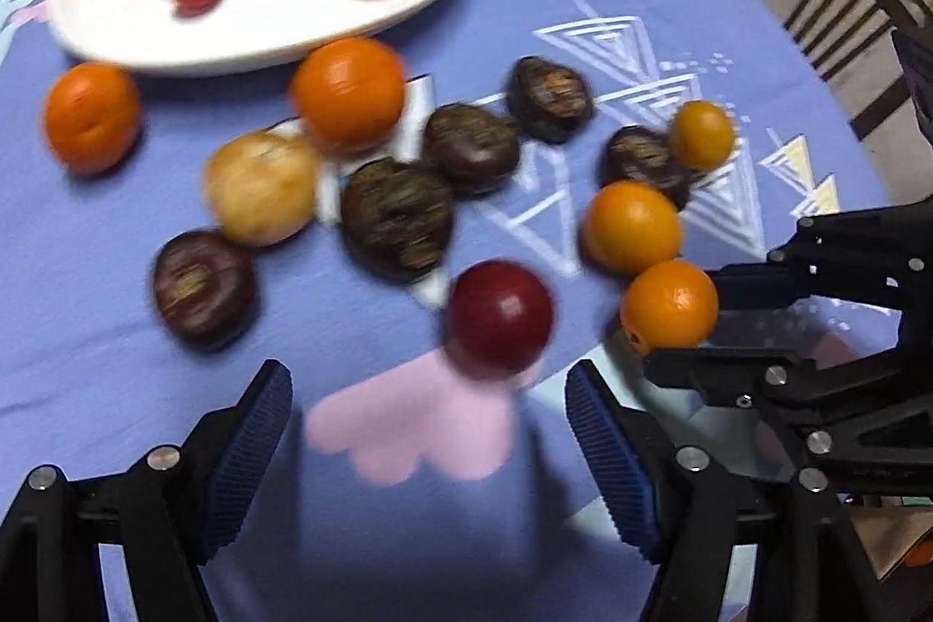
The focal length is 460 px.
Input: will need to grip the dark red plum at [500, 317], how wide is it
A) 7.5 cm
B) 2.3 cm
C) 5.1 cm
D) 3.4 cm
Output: D
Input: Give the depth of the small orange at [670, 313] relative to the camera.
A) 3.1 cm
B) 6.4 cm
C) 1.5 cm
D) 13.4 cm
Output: D
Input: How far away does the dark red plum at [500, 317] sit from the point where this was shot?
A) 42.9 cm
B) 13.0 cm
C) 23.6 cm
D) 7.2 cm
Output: B
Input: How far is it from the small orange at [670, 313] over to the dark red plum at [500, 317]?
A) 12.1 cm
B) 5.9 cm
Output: B
